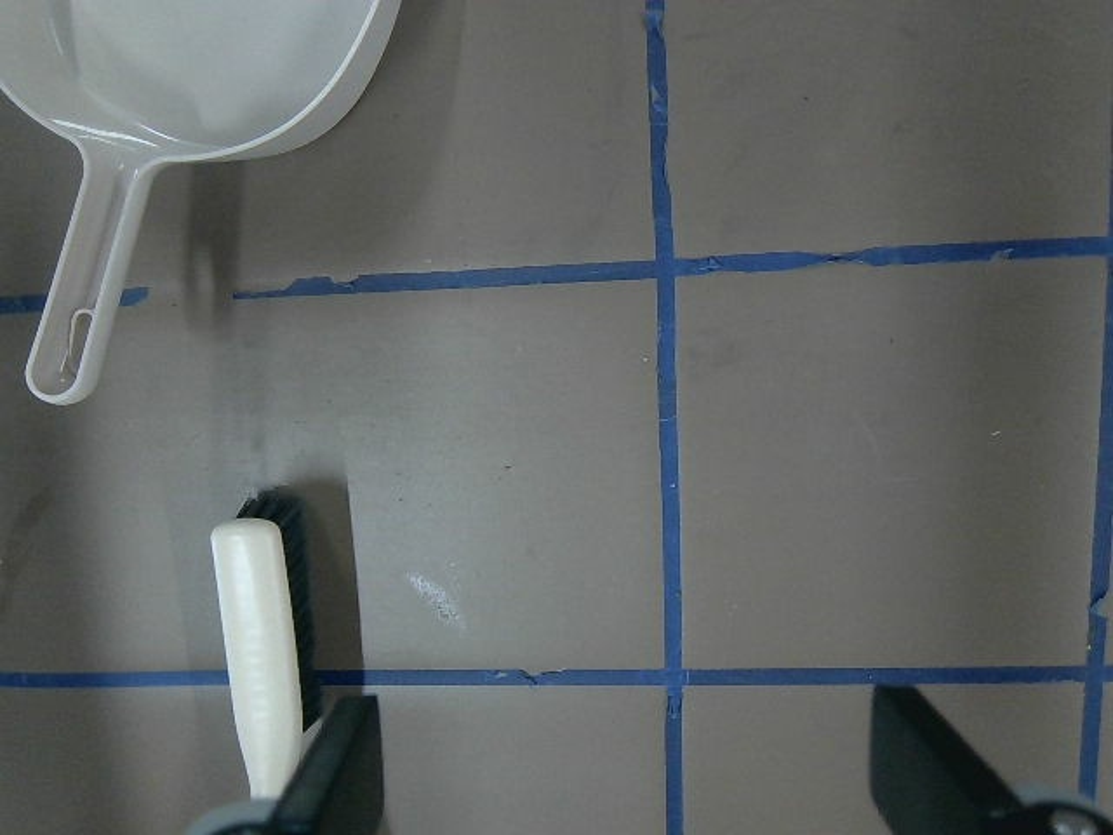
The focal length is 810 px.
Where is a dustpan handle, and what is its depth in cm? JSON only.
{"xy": [75, 329], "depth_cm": 40.4}
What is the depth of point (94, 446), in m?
0.492
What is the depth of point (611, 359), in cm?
45.7
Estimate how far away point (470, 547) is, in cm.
48.1
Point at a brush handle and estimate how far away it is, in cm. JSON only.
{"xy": [256, 618], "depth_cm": 44.1}
